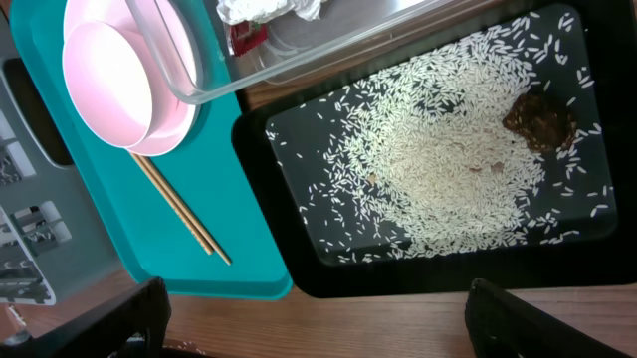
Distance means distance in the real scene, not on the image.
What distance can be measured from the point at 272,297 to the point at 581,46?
0.35m

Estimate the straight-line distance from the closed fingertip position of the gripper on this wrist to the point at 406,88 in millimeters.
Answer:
196

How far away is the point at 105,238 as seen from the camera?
479mm

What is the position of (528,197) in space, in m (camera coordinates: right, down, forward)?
(0.158, 0.015, 0.239)

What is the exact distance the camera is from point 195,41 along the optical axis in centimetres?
29.3

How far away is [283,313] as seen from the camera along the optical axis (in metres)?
0.40

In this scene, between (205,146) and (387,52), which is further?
(205,146)

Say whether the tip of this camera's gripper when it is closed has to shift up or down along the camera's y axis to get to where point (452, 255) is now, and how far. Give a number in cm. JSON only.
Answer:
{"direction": "down", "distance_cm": 3.3}

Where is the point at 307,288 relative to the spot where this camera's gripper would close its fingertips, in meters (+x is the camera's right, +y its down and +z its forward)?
(-0.008, 0.074, 0.222)

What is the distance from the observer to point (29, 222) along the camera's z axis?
41.1cm

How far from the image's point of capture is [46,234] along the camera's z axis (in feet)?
1.39

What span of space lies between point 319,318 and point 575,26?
1.147 feet

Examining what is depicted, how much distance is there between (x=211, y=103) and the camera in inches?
12.97

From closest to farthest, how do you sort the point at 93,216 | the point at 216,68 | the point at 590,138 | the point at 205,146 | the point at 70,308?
1. the point at 590,138
2. the point at 216,68
3. the point at 205,146
4. the point at 93,216
5. the point at 70,308

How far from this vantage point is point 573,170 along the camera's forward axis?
0.22 m

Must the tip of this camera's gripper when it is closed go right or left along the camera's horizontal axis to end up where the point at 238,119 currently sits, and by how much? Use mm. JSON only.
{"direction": "left", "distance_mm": 66}

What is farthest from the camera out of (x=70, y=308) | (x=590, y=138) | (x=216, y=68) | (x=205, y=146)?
(x=70, y=308)

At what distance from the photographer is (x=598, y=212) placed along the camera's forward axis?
0.23 metres

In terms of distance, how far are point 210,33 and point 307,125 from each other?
11.9 centimetres

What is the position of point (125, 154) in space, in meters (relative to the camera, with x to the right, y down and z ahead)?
(-0.245, -0.030, 0.414)

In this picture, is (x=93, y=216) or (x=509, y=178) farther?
(x=93, y=216)

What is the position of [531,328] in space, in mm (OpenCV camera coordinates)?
(45, 32, 67)

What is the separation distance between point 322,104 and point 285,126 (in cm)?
4.4

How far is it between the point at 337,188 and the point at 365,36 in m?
0.17

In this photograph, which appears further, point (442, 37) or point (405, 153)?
point (405, 153)

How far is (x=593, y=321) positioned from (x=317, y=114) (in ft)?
0.91

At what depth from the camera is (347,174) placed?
0.964ft
